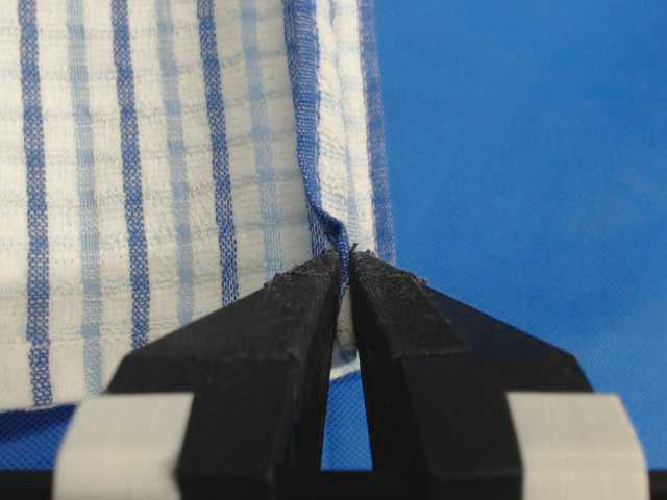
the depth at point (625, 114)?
Its depth is about 24.6 cm.
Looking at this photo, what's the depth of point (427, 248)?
That's 22.2 cm.
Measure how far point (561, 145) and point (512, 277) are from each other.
Somewhere around 5.4 cm.
